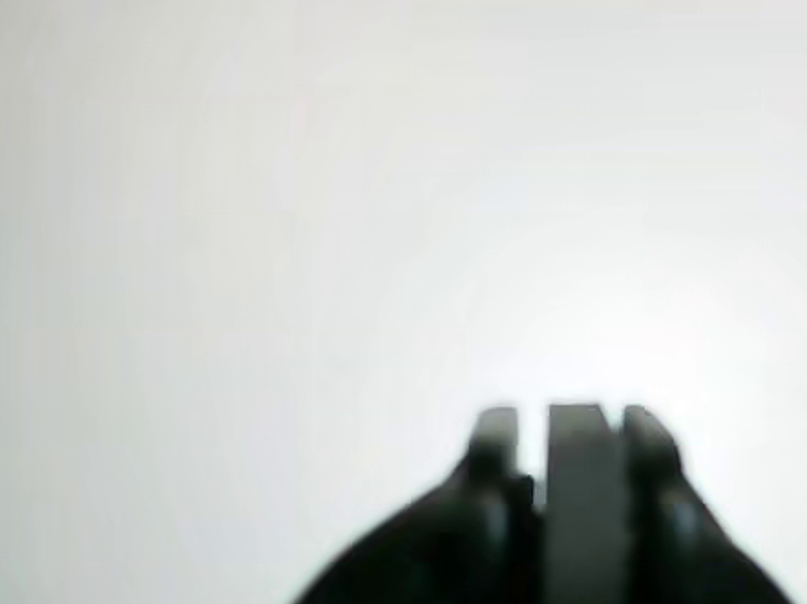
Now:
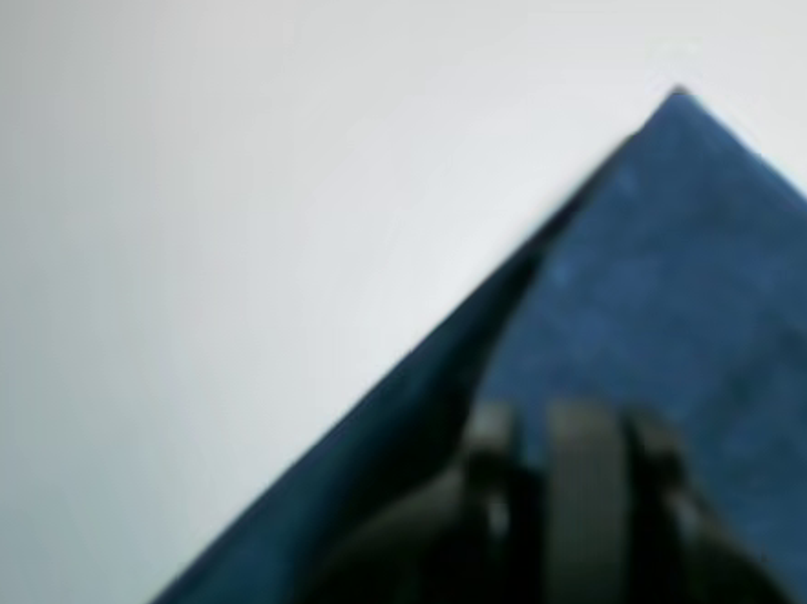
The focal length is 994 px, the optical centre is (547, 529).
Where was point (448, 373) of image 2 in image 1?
out of view
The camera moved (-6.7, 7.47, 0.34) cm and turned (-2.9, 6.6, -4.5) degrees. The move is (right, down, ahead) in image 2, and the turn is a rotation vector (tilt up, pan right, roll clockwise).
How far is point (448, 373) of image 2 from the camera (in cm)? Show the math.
Match in image 1: out of view, so can't triangulate
Depth by eye ≈ 18.4 cm
